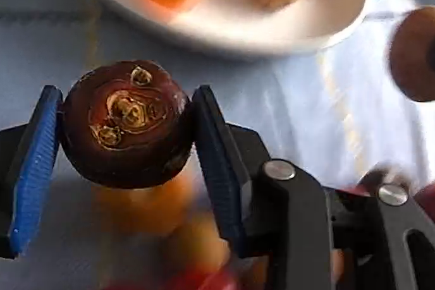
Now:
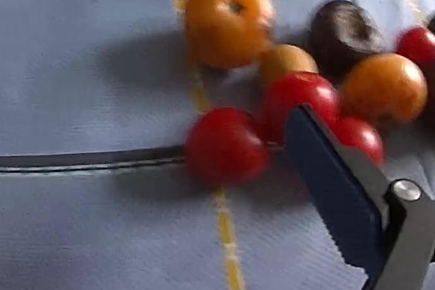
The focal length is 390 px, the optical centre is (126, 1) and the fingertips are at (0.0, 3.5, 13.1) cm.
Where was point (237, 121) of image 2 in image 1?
out of view
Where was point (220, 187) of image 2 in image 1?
out of view
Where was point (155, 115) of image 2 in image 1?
[58, 268]
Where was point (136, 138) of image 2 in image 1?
[37, 289]
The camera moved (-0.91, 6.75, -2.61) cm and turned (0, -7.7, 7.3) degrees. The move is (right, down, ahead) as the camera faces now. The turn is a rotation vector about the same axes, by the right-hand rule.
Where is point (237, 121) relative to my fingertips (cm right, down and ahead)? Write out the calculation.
Same point in image 1: out of view, so can't triangulate
Depth by eye ≈ 13.5 cm
Right of the camera ≈ 4.1 cm
Down from the camera ≈ 4.4 cm
From the fingertips = (right, down, depth) - fingertips = (4.1, 4.4, 13.5) - (0.0, 3.5, 13.1) = (4.1, 0.9, 0.4) cm
If I closed now, would that point be between the fingertips? maybe
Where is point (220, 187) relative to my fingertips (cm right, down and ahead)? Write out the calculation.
Same point in image 1: out of view, so can't triangulate
Depth by eye ≈ 14.0 cm
Right of the camera ≈ 3.8 cm
Down from the camera ≈ 7.5 cm
From the fingertips = (right, down, depth) - fingertips = (3.8, 7.5, 14.0) - (0.0, 3.5, 13.1) = (3.8, 4.0, 0.9) cm
If I closed now, would that point be between the fingertips? no
